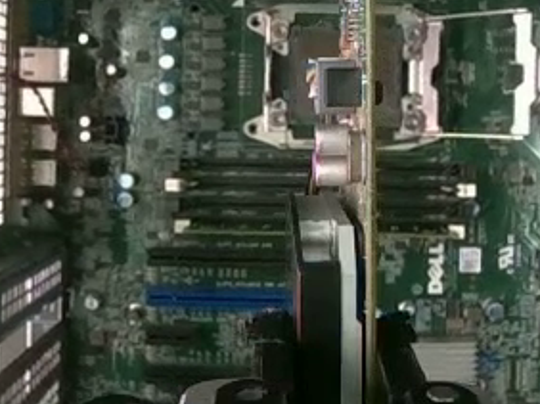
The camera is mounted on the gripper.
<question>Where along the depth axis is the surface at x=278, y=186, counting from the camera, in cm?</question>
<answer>Depth: 39.5 cm.</answer>
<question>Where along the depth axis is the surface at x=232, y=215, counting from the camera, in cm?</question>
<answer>Depth: 39.5 cm.</answer>
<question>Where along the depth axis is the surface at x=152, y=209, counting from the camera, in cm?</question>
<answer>Depth: 39.9 cm.</answer>
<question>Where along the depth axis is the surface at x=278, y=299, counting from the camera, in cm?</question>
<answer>Depth: 39.8 cm.</answer>
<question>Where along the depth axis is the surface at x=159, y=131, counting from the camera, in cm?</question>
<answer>Depth: 39.5 cm.</answer>
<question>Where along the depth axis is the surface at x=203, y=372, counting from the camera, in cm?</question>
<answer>Depth: 40.7 cm.</answer>
